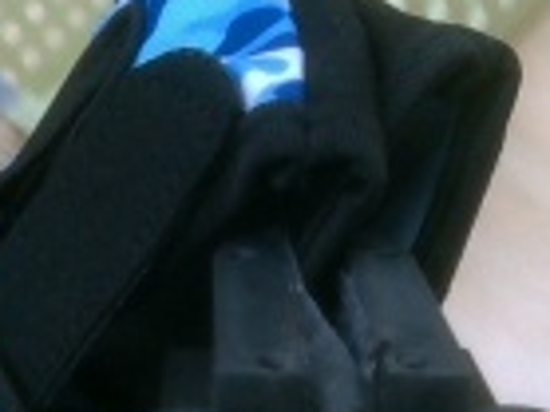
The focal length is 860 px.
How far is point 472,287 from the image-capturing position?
25.2cm

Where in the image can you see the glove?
[219, 104]

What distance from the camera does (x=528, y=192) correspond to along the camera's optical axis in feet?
0.88

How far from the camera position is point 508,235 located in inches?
10.19

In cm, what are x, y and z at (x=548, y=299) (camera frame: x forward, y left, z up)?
(24.0, -7.5, -2.6)

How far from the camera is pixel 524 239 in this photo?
25.6 cm

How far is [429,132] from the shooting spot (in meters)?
0.10

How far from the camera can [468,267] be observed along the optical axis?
0.26 meters

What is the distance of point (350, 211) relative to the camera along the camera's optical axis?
0.10m

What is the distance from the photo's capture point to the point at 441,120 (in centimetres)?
10.4
